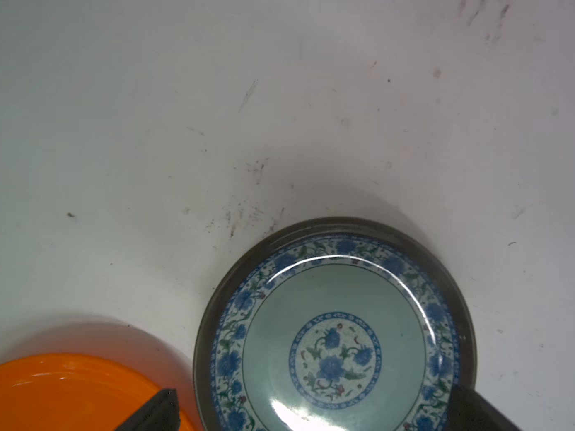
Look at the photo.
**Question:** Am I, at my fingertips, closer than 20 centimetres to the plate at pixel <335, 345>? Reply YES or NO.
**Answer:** YES

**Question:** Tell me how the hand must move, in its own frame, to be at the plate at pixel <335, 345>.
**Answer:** right: 1.3 centimetres / down: 3.3 centimetres / forward: 5.8 centimetres

